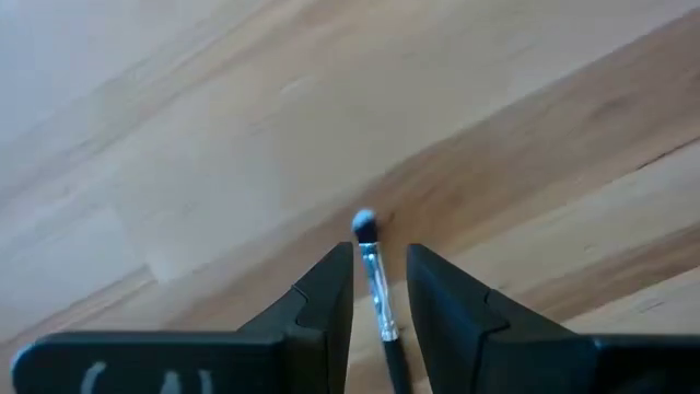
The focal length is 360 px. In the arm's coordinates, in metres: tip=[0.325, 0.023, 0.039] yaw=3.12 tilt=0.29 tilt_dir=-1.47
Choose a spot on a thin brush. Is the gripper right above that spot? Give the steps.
Thin brush: pixel (365, 229)
Spot straight below the gripper: (381, 242)
Offset right in the picture ≈ -0.006 m
Offset up in the picture ≈ 0.005 m
Picture right, in the arm's axes = (cos(yaw), sin(yaw)) = (cos(3.12), sin(3.12)) = (-1.000, 0.022)
Picture up, in the arm's axes = (-sin(yaw), cos(yaw)) = (-0.022, -1.000)
Move = offset right × picture right + offset up × picture up = -0.006 × (-1.000, 0.022) + 0.005 × (-0.022, -1.000) = (0.006, -0.005) m
Target = tip + move = (0.325, 0.023) + (0.006, -0.005) = (0.331, 0.018) m
Distance to move = √(0.006² + (-0.005)²) = 0.008 m
Lined up (within 0.02 m)? 0.008 < 0.02, so yes
